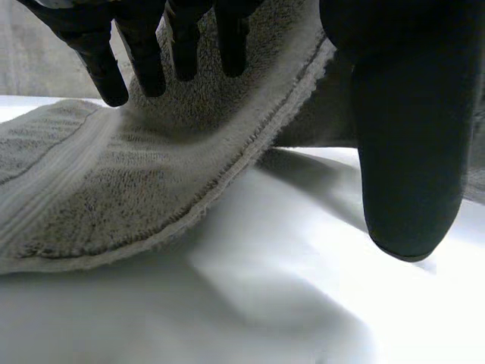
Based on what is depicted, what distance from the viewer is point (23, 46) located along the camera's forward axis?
1.749 ft

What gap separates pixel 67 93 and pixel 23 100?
0.282ft

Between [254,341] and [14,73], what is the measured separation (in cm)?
64.3

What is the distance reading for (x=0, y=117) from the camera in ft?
1.44

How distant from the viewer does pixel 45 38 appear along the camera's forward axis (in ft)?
1.80

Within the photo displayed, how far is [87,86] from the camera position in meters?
0.62

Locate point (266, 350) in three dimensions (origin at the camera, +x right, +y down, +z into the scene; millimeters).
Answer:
(11, 76, 135)

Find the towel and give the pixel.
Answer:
[152, 175]

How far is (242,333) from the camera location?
14.2 centimetres

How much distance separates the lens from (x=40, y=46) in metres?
0.55

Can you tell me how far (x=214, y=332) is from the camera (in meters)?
0.14

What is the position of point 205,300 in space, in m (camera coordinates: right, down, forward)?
(-0.020, 0.061, 0.158)

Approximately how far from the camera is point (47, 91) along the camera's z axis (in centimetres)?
57.8
